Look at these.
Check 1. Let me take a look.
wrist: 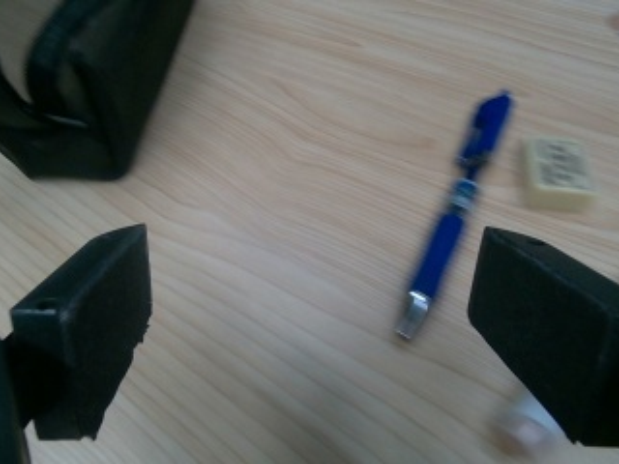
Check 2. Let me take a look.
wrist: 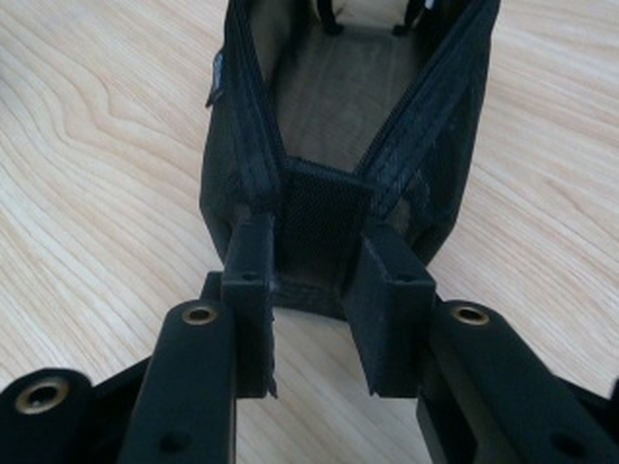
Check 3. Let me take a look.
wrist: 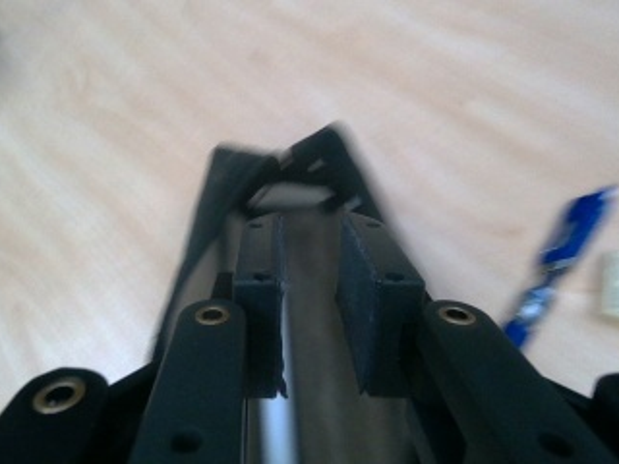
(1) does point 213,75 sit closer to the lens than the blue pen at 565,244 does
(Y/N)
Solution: N
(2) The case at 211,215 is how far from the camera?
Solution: 16.3 cm
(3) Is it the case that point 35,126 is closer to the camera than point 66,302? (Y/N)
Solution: N
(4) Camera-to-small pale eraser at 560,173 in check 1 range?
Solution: 18.1 cm
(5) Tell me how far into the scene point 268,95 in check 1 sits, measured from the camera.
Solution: 23.2 cm
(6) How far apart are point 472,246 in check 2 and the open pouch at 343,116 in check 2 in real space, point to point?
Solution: 9.0 cm
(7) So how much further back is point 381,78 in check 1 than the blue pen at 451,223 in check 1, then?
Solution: 7.4 cm
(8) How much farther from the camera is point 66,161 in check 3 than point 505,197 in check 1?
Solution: 8.1 cm
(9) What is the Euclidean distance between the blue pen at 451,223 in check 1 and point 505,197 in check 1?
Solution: 3.8 cm
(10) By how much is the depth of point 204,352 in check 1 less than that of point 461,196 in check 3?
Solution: 9.8 cm
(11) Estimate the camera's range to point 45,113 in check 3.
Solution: 29.3 cm
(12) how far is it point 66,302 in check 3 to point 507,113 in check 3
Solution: 28.3 cm
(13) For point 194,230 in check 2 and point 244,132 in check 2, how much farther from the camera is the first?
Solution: 7.9 cm
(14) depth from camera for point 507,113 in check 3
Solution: 26.9 cm
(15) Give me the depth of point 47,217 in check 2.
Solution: 17.8 cm
